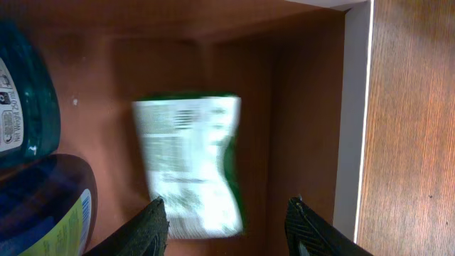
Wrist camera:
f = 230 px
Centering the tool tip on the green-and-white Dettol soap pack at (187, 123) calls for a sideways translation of 0.022 m to the left.
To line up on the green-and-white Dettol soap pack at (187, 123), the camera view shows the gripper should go up.
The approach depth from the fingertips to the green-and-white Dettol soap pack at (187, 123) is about 0.044 m.
